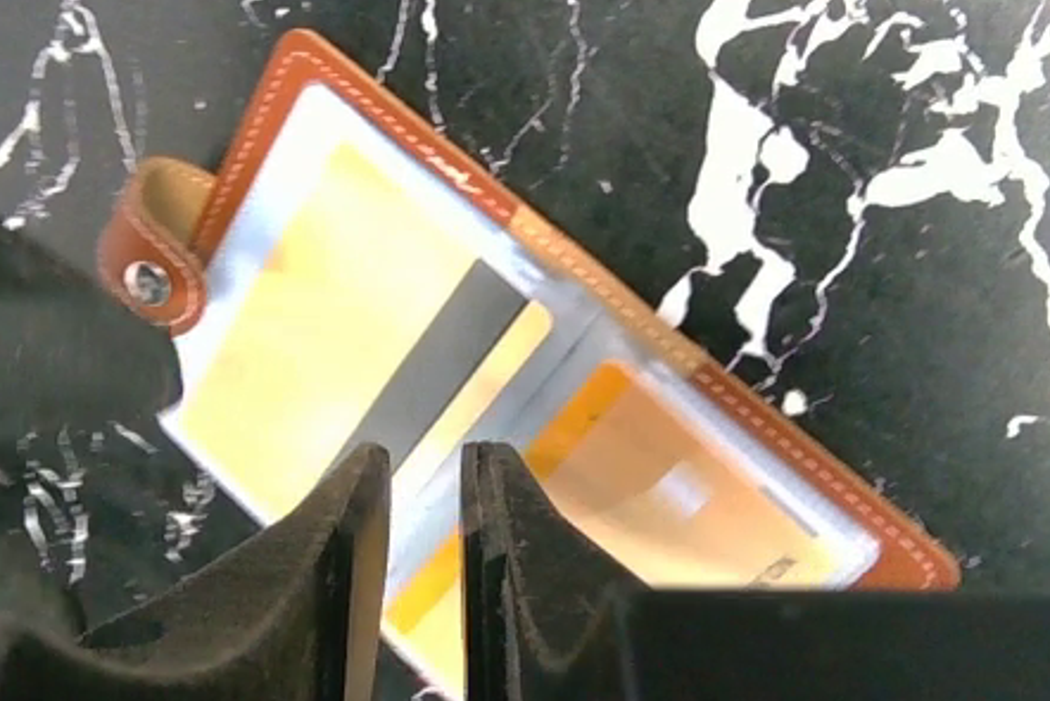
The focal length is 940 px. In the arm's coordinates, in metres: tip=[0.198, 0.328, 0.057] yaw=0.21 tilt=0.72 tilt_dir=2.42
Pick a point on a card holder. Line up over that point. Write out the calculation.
Card holder: at (355, 291)
Spot straight below the gripper: (510, 392)
Offset right in the picture ≈ -0.035 m
Offset up in the picture ≈ 0.016 m
Picture right, in the arm's axes = (cos(yaw), sin(yaw)) = (cos(0.21), sin(0.21)) = (0.978, 0.208)
Picture up, in the arm's axes = (-sin(yaw), cos(yaw)) = (-0.208, 0.978)
Move = offset right · picture right + offset up · picture up = -0.035 · (0.978, 0.208) + 0.016 · (-0.208, 0.978) = (-0.038, 0.008) m
Target = tip + move = (0.198, 0.328) + (-0.038, 0.008) = (0.160, 0.336) m
Length of the move = √((-0.038)² + 0.008²) = 0.039 m
Lined up already (within 0.02 m)? 0.039 ≥ 0.02, so no
